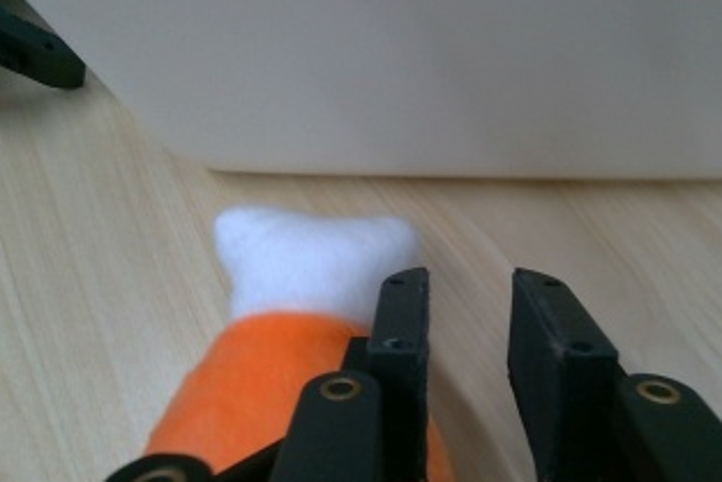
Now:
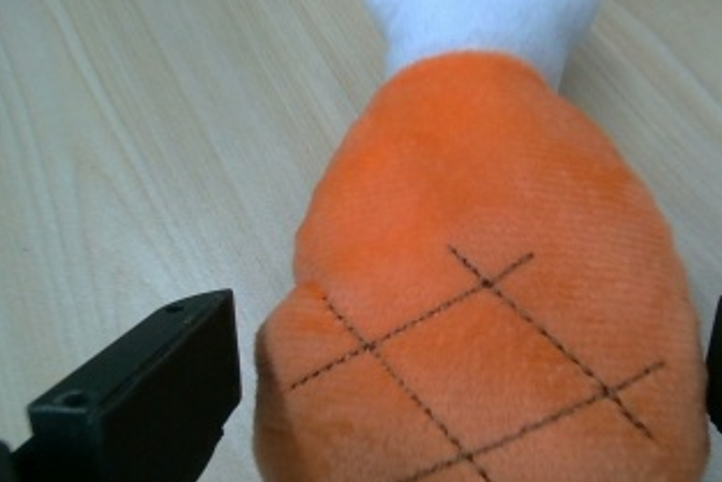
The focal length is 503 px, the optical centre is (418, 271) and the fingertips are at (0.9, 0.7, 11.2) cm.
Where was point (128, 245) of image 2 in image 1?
[13, 448]
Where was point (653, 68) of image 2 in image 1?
[491, 274]
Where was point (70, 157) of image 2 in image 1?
out of view
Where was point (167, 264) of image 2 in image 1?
[47, 469]
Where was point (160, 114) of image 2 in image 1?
[62, 316]
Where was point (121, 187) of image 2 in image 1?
[16, 389]
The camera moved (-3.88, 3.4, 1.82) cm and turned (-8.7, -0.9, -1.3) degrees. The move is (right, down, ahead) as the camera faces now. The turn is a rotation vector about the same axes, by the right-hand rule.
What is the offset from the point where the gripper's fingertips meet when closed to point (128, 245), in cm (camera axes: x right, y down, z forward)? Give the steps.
Same point in image 1: (13, 448)
Lens distortion: small
With the camera's turn undone = (13, 448) rotated by (8.7, 0.9, 1.3) degrees = (38, 356)
Disparity in y = 356 - 245 = 111 px
Pixels from centre = 356 - 271 = 85 px
Depth = (focal length · move down - pixels from centre · move ahead) / disparity = (503 · 3.4 - 85 · 1.82) / 111 = (1710.2 - 154.7) / 111 = 1555.5 / 111 = 14.0 cm
Right of the camera = (x - centre x) · depth / focal length = (128 - 418) · 14.0 / 503 = -8.1 cm
Down from the camera = (y - centre y) · depth / focal length = (245 - 271) · 14.0 / 503 = -0.7 cm
From the fingertips = (right, down, depth) - fingertips = (-8.1, -0.7, 14.0) - (0.9, 0.7, 11.2) = (-9.0, -1.4, 2.8) cm
Between the fingers? no
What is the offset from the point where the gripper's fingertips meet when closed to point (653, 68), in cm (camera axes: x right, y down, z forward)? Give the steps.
Same point in image 1: (491, 274)
Lens distortion: small
With the camera's turn undone = (491, 274) rotated by (8.7, 0.9, 1.3) degrees = (501, 199)
Disparity in x = 501 - 653 = -152 px
Pixels from centre = 501 - 418 = 83 px
Depth = (focal length · move right - pixels from centre · move ahead) / disparity = (503 · (-3.88) - 83 · 1.82) / (-152) = (-1951.64 - 151.06) / (-152) = -2102.7 / (-152) = 13.8 cm
Right of the camera = (x - centre x) · depth / focal length = (653 - 418) · 13.8 / 503 = 6.4 cm
Down from the camera = (y - centre y) · depth / focal length = (68 - 271) · 13.8 / 503 = -5.6 cm
From the fingertips = (right, down, depth) - fingertips = (6.4, -5.6, 13.8) - (0.9, 0.7, 11.2) = (5.5, -6.3, 2.6) cm
Between the fingers? no
